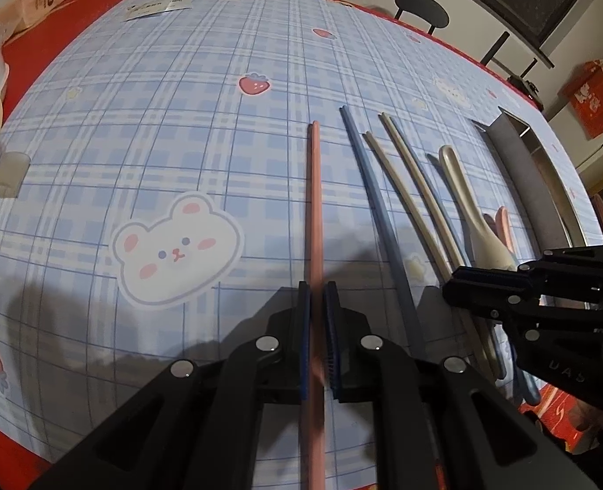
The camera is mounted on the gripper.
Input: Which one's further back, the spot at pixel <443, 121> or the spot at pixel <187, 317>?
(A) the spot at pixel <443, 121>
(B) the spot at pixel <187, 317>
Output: A
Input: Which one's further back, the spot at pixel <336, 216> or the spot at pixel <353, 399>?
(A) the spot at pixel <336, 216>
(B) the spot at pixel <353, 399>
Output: A
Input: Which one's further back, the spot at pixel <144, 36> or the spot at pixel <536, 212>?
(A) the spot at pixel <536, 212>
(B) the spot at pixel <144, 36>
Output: A
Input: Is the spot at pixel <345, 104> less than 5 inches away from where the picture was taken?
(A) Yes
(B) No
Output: B
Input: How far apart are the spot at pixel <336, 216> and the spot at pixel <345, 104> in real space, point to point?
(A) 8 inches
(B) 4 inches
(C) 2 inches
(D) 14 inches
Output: B
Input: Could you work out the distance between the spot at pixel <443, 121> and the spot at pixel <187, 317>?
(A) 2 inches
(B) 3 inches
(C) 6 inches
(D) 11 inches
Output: D
